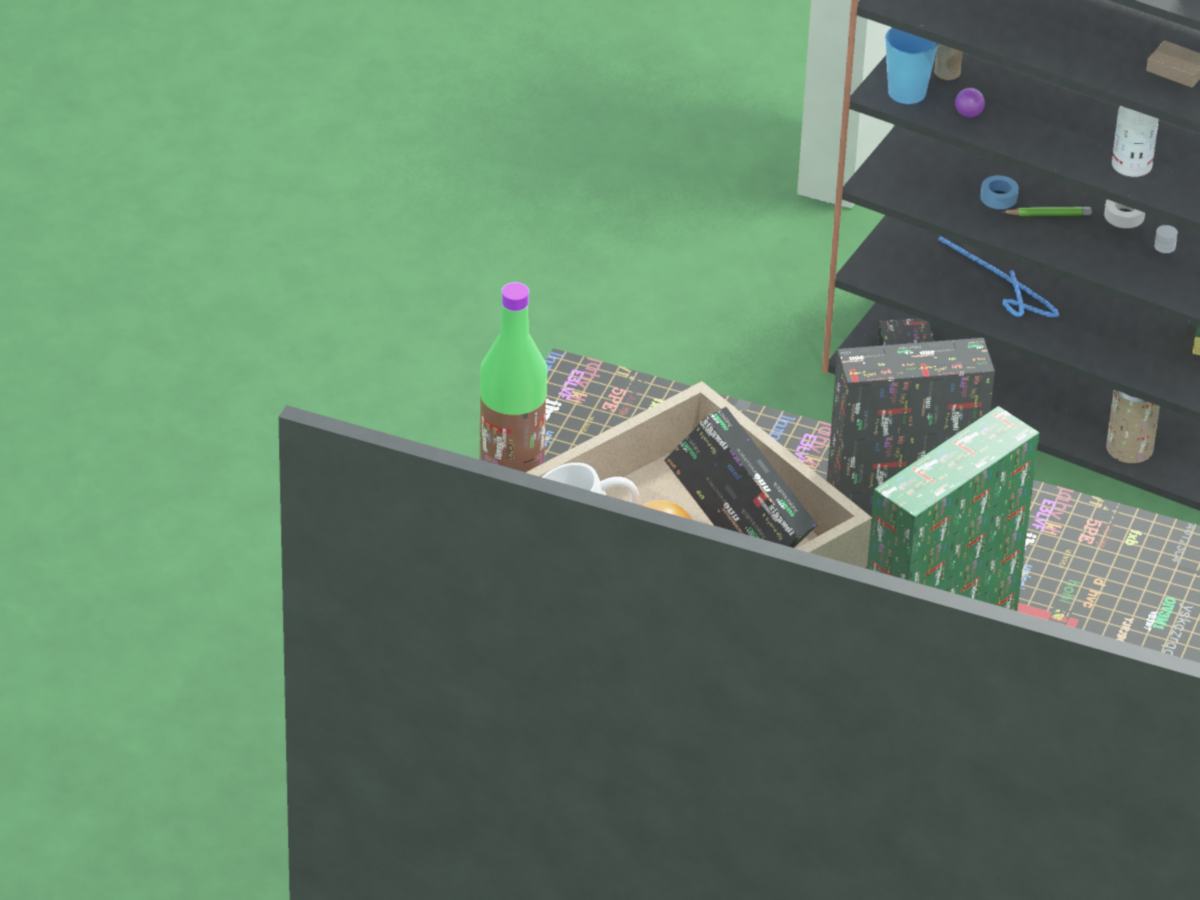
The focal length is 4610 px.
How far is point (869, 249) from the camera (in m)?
6.578
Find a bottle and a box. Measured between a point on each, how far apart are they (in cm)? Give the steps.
Bottle: pixel (513, 390), depth ≈ 523.5 cm
Box: pixel (901, 408), depth ≈ 525.0 cm
Difference across the image ≈ 44.2 cm
Depth difference = 525.0 - 523.5 = 1.5 cm
Straight-line distance = √(difference across the image² + depth difference²) = √(44.2² + 1.5²) = 44.2 cm
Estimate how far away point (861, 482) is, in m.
5.317
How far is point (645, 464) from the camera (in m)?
5.420
